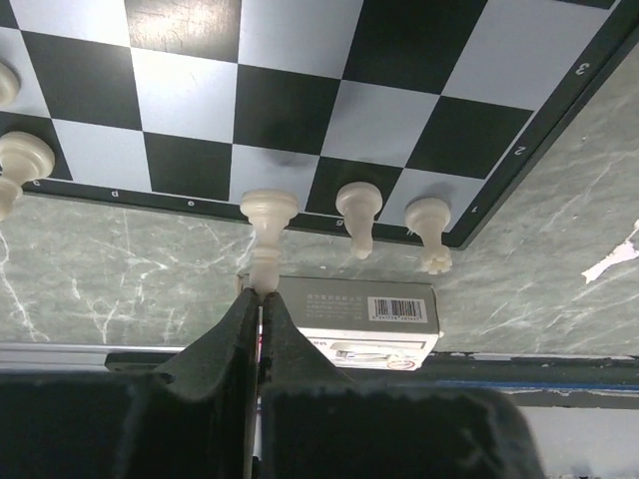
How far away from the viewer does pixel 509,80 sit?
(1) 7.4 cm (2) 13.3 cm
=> (2) 13.3 cm
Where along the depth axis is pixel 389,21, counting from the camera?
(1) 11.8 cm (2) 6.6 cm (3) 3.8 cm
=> (1) 11.8 cm
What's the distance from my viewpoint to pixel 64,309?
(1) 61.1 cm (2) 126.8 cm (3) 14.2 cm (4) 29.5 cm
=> (4) 29.5 cm
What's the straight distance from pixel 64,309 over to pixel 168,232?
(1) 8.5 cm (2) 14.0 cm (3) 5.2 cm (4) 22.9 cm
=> (2) 14.0 cm
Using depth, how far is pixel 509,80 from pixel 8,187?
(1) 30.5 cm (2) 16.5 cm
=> (2) 16.5 cm
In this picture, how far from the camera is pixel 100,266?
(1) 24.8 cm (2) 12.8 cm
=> (1) 24.8 cm
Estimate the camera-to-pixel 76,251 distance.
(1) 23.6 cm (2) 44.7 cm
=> (1) 23.6 cm
